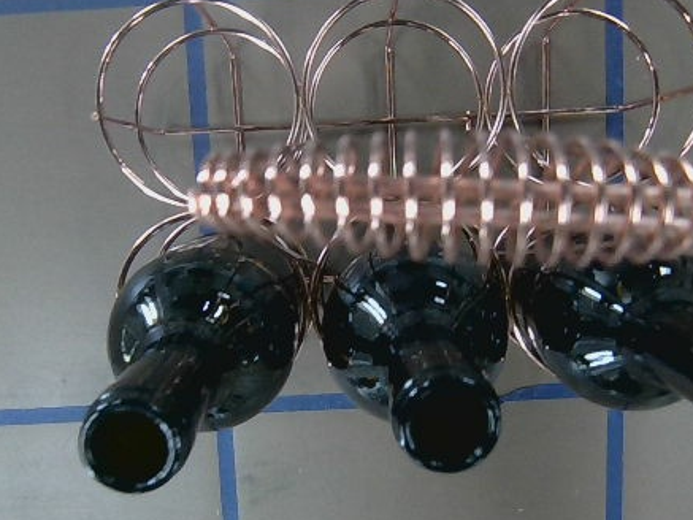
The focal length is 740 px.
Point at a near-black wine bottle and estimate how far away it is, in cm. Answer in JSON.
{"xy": [205, 325], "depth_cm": 25.1}
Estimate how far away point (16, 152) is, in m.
0.426
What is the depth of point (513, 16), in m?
0.410
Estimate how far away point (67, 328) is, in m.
0.442
